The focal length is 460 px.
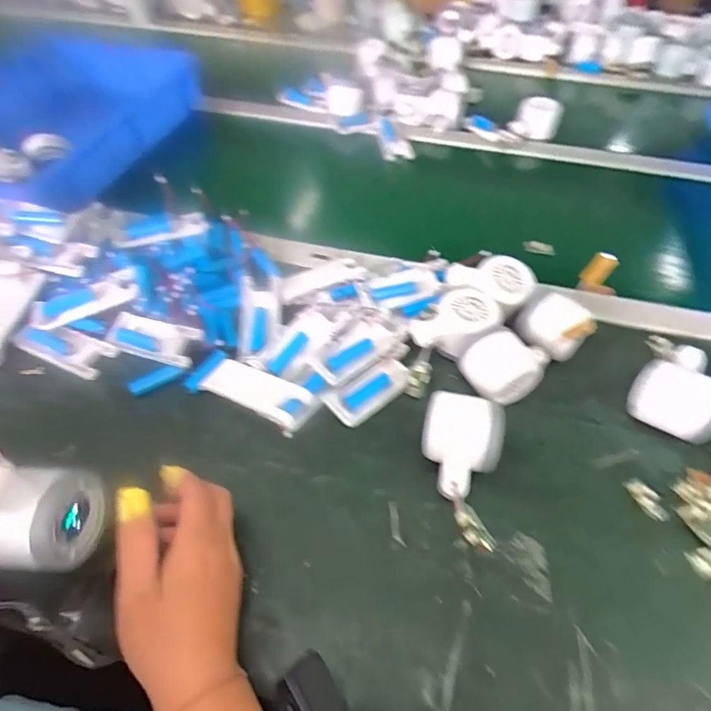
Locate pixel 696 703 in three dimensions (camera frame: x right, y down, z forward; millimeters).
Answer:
(221, 225, 299)

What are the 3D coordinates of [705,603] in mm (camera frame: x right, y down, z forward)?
(257, 182, 339)

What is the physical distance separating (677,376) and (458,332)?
0.635ft

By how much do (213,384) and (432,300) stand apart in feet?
0.776

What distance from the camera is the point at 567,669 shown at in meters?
0.312

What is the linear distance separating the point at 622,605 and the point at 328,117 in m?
0.766

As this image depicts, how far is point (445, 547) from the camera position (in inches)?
14.14

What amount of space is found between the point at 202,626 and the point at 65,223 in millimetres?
457

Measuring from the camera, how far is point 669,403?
1.334 ft

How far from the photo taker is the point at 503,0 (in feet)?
3.206

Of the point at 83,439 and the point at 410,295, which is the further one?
the point at 410,295

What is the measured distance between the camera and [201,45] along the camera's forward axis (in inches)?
46.59

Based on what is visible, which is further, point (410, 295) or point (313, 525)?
point (410, 295)

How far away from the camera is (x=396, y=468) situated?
398 mm

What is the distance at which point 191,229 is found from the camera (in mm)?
555

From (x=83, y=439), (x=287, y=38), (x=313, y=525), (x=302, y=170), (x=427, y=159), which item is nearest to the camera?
(x=313, y=525)

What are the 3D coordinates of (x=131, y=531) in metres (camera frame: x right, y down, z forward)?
(-0.137, 0.108, 0.282)

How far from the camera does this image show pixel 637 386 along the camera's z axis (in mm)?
430

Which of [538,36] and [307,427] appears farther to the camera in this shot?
[538,36]

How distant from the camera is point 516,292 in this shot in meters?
0.463

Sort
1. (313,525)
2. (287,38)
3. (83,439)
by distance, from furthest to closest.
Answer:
(287,38) > (83,439) > (313,525)

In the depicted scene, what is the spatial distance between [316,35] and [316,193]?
40.1 cm

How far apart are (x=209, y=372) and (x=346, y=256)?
0.705 feet
